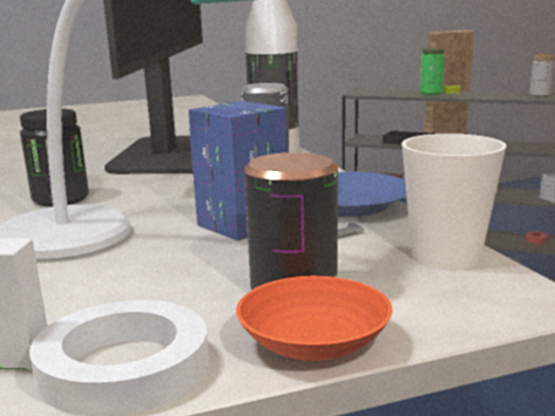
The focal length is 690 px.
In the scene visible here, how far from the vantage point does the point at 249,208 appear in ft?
1.793

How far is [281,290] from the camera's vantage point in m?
0.528

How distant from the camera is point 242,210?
0.697 m

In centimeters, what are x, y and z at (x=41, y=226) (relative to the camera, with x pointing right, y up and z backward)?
(-24.0, -2.0, -70.8)

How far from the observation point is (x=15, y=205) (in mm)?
847

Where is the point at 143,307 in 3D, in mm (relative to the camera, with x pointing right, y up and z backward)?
(-98, -73, -502)

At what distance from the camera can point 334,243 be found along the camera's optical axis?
55.5 centimetres

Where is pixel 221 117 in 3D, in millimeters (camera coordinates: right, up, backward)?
(-54, 86, -675)

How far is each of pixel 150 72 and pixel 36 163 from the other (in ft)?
0.859

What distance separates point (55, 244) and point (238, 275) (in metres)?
0.183

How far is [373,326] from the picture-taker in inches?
19.10

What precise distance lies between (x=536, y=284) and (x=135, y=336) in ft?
1.092

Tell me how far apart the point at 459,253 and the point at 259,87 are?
1.025 ft

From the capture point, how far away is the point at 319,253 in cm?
54.1

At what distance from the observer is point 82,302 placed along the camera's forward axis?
57.1 centimetres

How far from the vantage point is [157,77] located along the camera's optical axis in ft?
3.329
